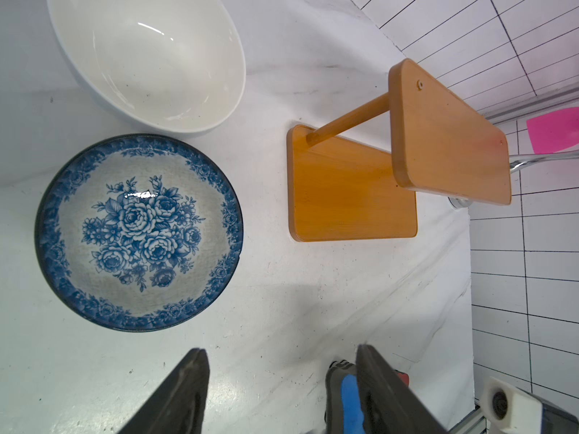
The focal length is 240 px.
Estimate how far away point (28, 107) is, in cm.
16.7
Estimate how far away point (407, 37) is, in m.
0.473
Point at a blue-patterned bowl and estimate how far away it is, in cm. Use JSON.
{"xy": [139, 231], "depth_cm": 19.3}
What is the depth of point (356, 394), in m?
0.294
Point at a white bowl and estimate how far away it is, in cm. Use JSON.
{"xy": [153, 53], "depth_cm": 21.4}
